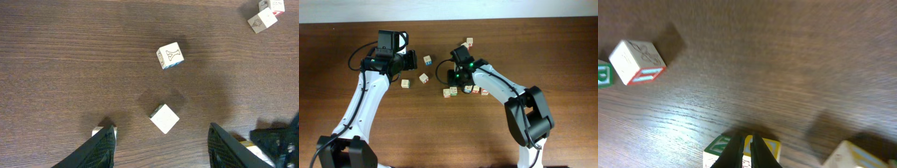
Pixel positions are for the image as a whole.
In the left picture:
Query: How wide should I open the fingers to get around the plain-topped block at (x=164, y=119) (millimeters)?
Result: 34 mm
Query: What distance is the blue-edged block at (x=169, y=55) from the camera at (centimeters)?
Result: 26.6 cm
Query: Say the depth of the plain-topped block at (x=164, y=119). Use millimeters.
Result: 249 mm
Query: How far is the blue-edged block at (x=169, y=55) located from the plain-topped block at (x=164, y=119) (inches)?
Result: 3.6 in
